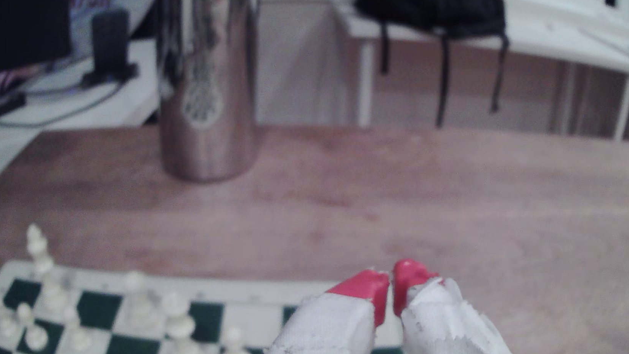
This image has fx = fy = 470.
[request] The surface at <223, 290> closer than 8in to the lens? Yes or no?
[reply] No
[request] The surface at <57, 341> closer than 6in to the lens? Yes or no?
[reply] No
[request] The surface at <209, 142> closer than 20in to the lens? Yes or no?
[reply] Yes
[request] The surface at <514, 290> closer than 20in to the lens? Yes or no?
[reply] Yes
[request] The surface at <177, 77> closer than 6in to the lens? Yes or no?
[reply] No
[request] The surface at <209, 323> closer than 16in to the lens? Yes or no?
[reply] Yes
